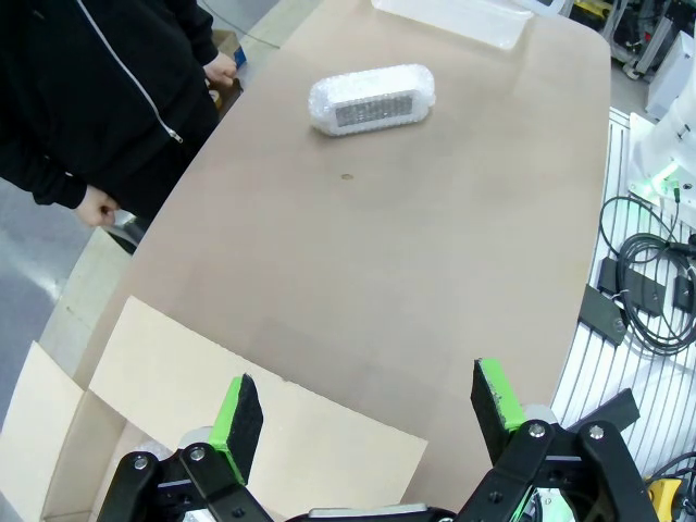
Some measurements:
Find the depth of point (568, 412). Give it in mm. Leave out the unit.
534

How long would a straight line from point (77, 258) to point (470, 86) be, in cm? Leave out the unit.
179.7

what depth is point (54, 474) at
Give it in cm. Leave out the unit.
32.5

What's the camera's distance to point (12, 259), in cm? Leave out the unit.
161.6

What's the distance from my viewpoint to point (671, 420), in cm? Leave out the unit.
49.3

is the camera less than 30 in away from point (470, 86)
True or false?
True.

